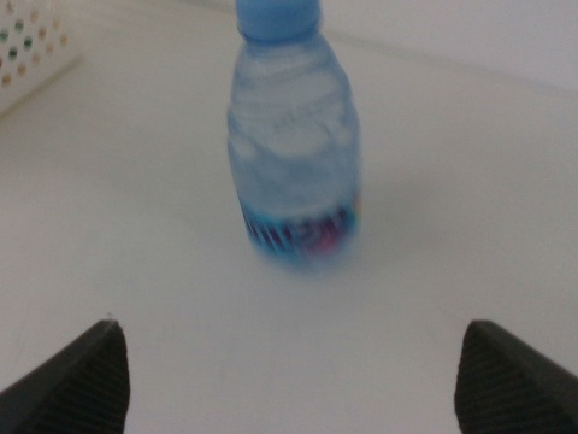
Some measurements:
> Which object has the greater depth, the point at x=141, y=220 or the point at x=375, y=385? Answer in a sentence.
The point at x=141, y=220 is deeper.
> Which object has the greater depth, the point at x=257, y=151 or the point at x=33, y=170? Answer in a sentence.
The point at x=33, y=170 is deeper.
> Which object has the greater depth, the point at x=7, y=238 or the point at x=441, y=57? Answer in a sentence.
The point at x=441, y=57 is deeper.
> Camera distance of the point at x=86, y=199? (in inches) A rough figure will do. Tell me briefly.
Close to 15 inches.
